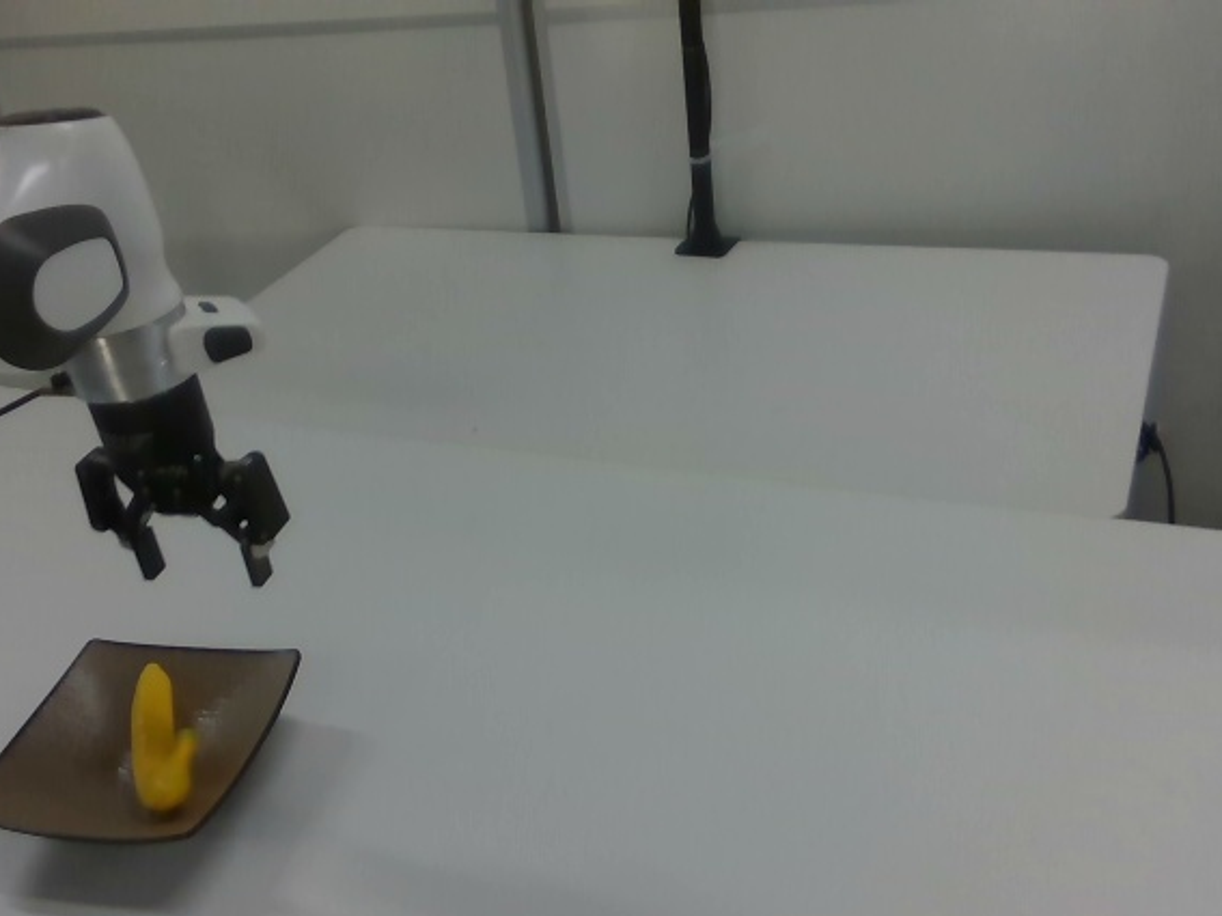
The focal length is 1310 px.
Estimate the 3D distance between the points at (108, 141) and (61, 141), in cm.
3.2
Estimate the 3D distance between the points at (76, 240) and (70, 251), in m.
0.008
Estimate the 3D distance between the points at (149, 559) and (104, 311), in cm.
26.0
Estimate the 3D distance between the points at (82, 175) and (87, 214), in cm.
2.5
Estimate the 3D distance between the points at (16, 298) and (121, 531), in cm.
27.1
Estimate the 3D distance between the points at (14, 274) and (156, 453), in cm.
18.5
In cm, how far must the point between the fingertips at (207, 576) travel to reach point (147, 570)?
4.6
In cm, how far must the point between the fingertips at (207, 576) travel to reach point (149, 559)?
4.6
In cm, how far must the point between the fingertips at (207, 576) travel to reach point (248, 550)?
5.9
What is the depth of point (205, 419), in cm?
90.2
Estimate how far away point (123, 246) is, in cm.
80.4
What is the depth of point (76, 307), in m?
0.75
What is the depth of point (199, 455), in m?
0.90
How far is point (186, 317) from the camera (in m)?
0.85
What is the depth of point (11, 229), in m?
0.72
